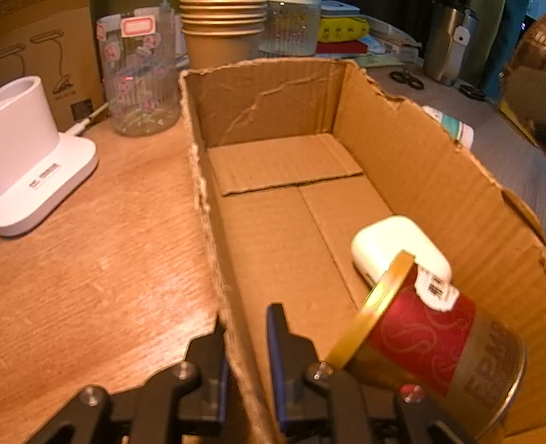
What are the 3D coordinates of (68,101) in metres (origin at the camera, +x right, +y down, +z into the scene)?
(-0.182, -0.114, 0.211)

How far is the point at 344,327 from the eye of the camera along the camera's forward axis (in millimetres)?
133

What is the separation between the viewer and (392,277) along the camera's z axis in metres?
0.086

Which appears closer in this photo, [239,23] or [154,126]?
[239,23]

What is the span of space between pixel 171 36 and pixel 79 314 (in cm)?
19.8

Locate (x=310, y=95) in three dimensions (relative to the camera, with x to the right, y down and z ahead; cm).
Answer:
(3.0, -9.5, 21.1)

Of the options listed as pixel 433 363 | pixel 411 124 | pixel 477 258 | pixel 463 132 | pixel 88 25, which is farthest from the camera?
pixel 463 132

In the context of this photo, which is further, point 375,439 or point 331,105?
point 331,105

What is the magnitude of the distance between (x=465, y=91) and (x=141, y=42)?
1.727 ft

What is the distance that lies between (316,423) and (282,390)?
13 mm

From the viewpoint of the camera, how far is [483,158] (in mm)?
281

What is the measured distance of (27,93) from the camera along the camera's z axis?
14.5cm

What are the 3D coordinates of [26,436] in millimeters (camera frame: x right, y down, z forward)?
(-106, 94, 72)

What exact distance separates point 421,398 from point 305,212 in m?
0.130

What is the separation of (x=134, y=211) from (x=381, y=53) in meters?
0.519

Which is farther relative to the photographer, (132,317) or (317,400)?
(132,317)

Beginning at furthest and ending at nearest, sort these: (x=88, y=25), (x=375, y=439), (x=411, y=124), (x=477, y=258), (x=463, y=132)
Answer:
(x=463, y=132) > (x=88, y=25) > (x=411, y=124) > (x=477, y=258) > (x=375, y=439)

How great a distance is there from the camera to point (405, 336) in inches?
3.10

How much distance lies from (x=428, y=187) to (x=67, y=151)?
251mm

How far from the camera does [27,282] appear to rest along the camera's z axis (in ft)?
0.409

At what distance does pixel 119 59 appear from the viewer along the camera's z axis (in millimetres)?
175

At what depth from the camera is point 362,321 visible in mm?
81

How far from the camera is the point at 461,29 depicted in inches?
13.78
